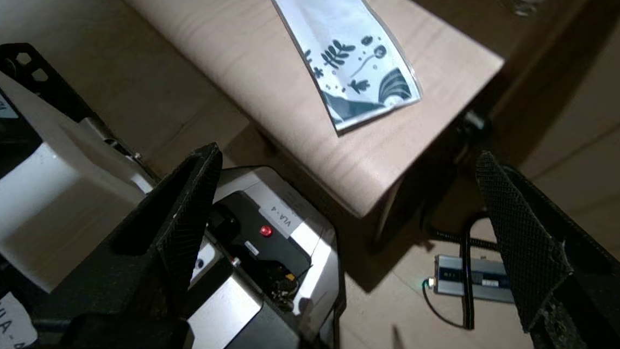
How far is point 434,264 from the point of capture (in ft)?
3.509

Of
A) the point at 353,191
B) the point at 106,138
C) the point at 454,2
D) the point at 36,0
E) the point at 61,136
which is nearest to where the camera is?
the point at 61,136

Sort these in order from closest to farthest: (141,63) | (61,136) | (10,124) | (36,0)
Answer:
1. (10,124)
2. (61,136)
3. (141,63)
4. (36,0)

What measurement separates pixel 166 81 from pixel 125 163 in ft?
3.441

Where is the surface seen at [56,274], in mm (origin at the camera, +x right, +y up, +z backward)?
(-188, -75, -267)

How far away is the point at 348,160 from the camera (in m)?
0.332

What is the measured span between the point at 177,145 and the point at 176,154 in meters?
0.033

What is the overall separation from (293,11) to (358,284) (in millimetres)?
888

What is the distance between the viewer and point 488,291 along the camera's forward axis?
1006 mm

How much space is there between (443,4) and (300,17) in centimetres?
15.6

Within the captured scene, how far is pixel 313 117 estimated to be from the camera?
1.156ft

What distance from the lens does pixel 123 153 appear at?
19.06 inches

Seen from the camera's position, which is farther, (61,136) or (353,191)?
(353,191)

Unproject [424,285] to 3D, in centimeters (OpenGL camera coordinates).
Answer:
(34.7, -33.5, -105.9)

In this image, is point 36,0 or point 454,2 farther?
point 36,0

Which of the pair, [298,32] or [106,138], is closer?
[298,32]

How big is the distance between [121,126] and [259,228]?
786mm

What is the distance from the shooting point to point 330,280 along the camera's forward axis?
80.5cm

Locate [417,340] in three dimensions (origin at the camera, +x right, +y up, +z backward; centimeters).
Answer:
(31.4, -48.5, -102.6)

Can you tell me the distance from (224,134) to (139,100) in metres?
0.377

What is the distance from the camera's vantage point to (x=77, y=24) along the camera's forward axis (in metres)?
1.481

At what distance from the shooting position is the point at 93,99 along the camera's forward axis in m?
1.356

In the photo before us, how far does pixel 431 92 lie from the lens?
0.342 m
